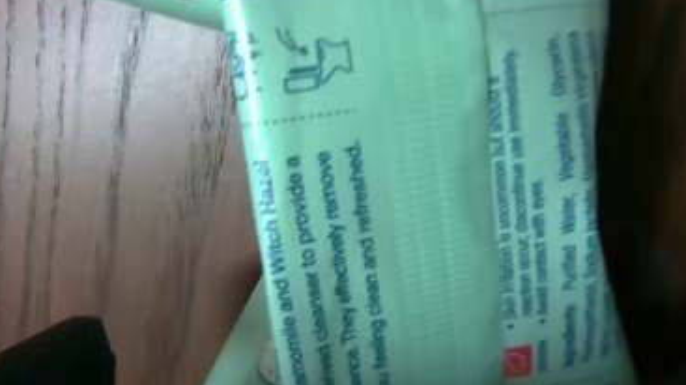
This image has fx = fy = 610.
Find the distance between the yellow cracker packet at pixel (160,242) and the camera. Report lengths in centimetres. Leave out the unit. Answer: not visible
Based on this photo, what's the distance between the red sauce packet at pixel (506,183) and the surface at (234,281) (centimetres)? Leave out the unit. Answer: can't see any red sauce packet
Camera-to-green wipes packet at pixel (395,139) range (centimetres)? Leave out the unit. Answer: 6.4
